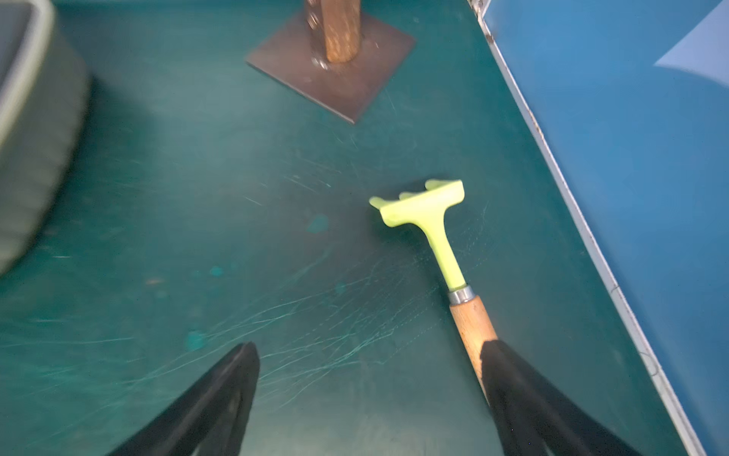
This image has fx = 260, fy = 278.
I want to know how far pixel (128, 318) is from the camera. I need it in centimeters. 18.6 centimetres
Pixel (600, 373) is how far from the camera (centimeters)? 20.3 centimetres
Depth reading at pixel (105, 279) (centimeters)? 19.4 centimetres
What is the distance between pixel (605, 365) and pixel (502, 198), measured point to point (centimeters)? 14.9 centimetres
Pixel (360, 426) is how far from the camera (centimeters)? 17.6 centimetres
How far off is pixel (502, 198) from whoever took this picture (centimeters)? 25.3 centimetres
